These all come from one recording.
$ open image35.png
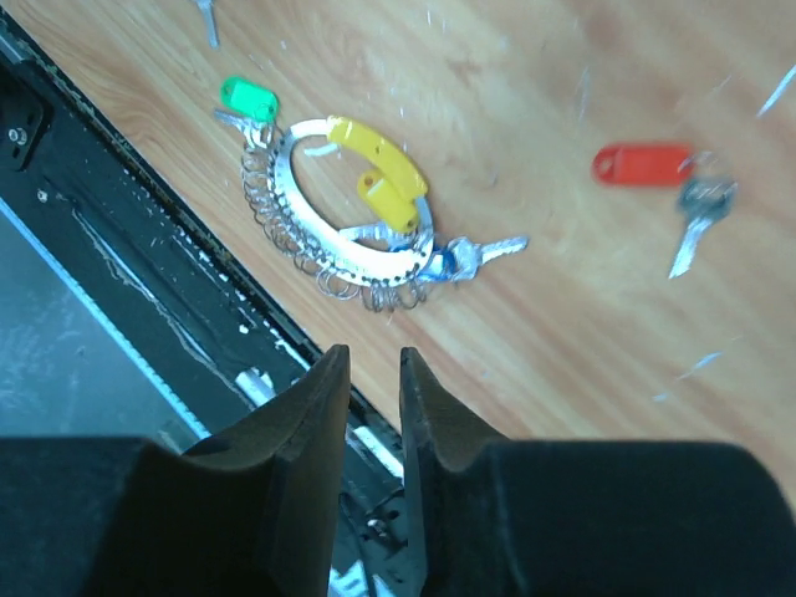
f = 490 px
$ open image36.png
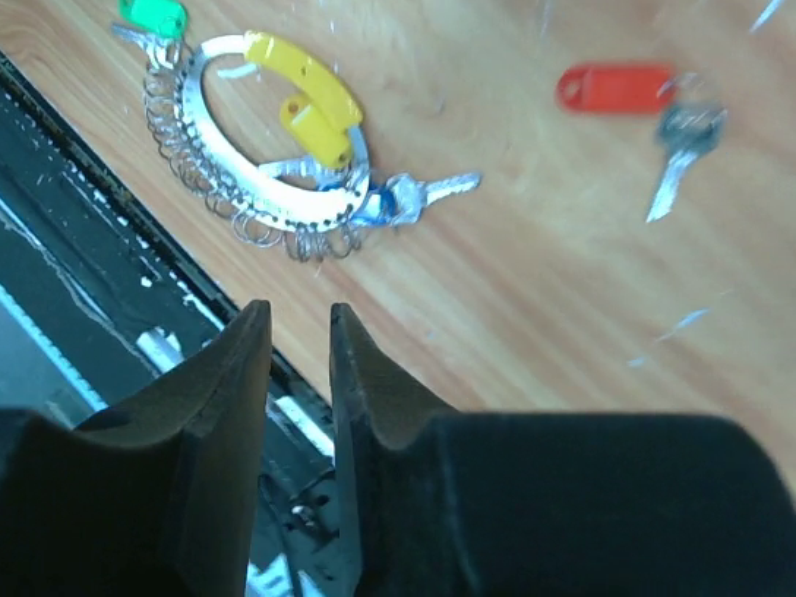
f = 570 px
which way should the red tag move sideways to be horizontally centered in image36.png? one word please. left
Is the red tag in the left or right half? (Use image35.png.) right
